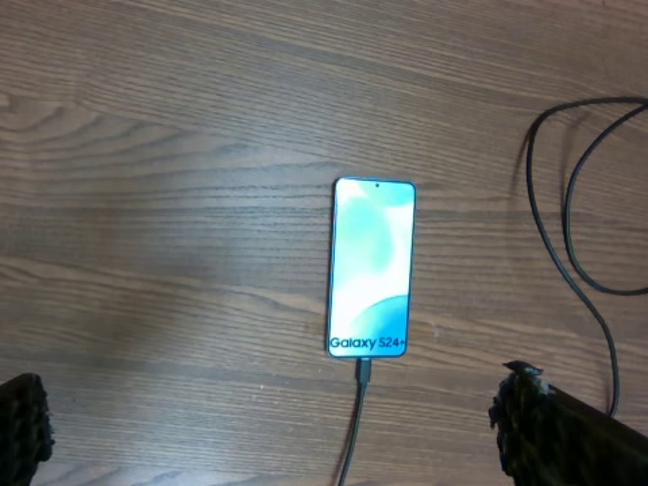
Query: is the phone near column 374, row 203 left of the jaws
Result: no
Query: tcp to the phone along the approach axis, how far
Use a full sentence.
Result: Counting only the direction the gripper points, the phone is ahead of the jaw tips by 0.288 meters.
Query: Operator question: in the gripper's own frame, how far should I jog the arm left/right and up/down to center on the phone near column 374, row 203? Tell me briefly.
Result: Move the gripper 0.099 meters right and 0.064 meters down.
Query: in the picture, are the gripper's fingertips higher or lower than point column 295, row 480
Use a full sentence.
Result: In the picture, the gripper's fingertips appear higher than point column 295, row 480.
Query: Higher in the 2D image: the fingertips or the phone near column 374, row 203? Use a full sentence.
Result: In the 2D image, the phone near column 374, row 203 appears higher than the fingertips.
